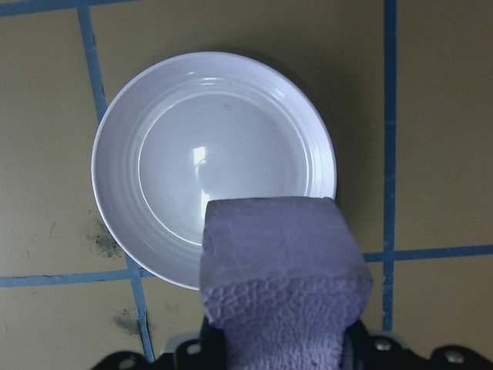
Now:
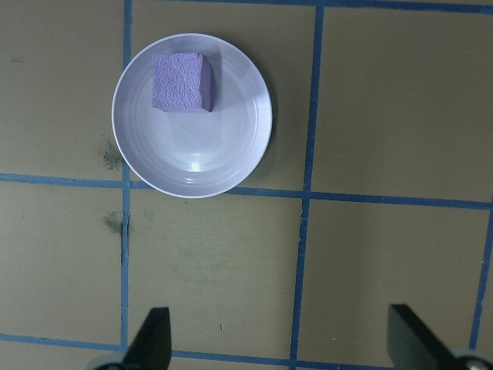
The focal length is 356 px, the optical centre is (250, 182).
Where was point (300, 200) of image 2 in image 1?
[380, 263]
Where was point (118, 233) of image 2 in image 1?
[136, 335]
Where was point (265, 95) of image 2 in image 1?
[320, 132]
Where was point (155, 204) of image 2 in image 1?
[178, 294]
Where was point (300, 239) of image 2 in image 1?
[385, 313]
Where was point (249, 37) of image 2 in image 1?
[281, 40]
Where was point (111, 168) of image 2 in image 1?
[109, 255]
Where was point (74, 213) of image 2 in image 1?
[72, 317]
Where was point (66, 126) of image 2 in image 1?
[34, 208]
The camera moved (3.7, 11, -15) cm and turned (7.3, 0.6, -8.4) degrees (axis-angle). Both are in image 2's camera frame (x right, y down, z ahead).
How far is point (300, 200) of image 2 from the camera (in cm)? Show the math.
In image 1: (380, 263)
Lens distortion: small
Corrected for the turn = (380, 263) rotated by (-7.3, -0.6, 8.4) degrees = (364, 331)
Shift in y = 331 − 200 = 131 px
Pixels from centre = 331 − 182 = 149 px
Depth = (focal length × move down − pixels from centre × move ahead) / shift = (356 × 11 − 149 × (-15)) / 131 = (3916 − (-2235)) / 131 = 6151 / 131 = 47.0 cm
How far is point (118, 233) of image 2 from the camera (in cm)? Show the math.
In image 1: (136, 335)
Lens distortion: small
Corrected for the turn = (136, 335) rotated by (-7.3, -0.6, 8.4) degrees = (98, 372)
Shift in y = 372 − 233 = 139 px
Pixels from centre = 372 − 182 = 190 px
Depth = (focal length × move down − pixels from centre × move ahead) / shift = (356 × 11 − 190 × (-15)) / 139 = (3916 − (-2850)) / 139 = 6766 / 139 = 48.7 cm
